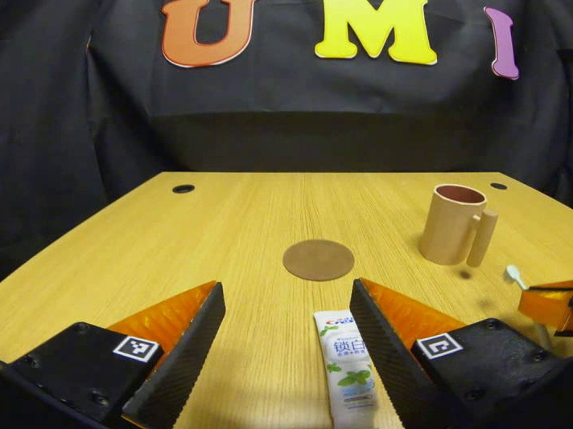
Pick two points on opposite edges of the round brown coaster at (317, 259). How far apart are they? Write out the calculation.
Actual span ≈ 8.7 cm
Opposite edges: (282, 260), (354, 260)
Apparent span = 354 - 282 = 72 px
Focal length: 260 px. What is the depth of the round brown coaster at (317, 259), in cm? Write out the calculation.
Distance from the camera = focal length · actual span / apparent span = 260 · 8.7 / 72 = 31.4 cm
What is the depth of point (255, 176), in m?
0.629
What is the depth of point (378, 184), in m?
0.568
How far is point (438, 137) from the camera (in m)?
0.614
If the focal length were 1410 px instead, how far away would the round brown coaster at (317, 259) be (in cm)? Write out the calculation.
Distance from the camera = focal length · actual span / apparent span = 1410 · 8.7 / 72 = 170.4 cm
